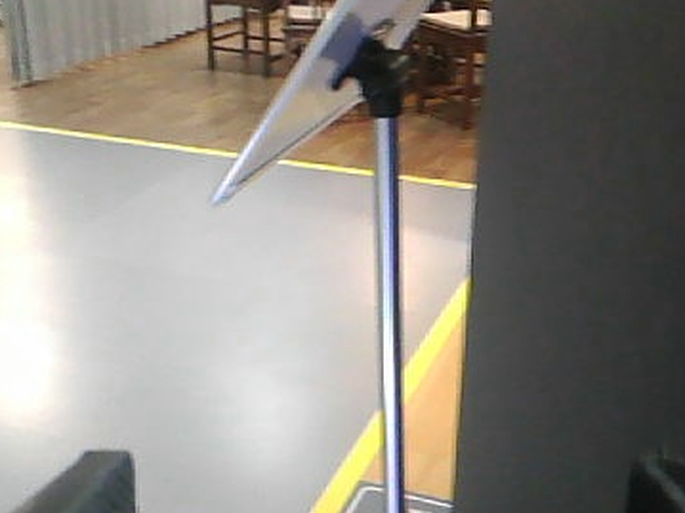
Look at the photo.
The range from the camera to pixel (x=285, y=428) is 2129mm.
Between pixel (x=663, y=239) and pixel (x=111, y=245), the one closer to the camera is pixel (x=663, y=239).
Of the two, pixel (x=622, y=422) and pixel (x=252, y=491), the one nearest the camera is pixel (x=622, y=422).
